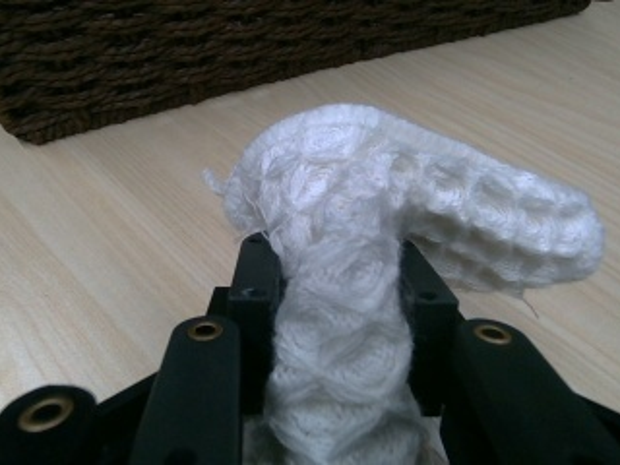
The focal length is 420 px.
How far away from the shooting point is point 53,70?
0.17m

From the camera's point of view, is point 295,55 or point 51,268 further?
point 295,55

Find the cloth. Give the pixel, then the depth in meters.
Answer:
(357, 252), 0.079 meters

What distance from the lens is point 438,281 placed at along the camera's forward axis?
8.1 cm

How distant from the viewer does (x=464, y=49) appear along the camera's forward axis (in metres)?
0.27

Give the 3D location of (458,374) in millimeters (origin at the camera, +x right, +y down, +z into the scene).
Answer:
(22, 22, 66)

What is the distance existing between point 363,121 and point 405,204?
2.0cm

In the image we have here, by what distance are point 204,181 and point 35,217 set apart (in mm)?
71

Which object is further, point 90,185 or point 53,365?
point 90,185

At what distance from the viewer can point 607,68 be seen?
0.28m

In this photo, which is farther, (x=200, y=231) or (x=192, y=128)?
(x=192, y=128)

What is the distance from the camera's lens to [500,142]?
0.23m

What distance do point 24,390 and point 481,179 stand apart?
15.1 cm

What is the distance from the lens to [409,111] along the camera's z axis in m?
0.23

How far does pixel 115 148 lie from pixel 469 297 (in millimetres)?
170

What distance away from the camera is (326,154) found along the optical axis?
0.09 meters

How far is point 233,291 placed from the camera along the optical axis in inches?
2.95

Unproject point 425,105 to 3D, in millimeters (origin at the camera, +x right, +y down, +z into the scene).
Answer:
(63, -70, 238)
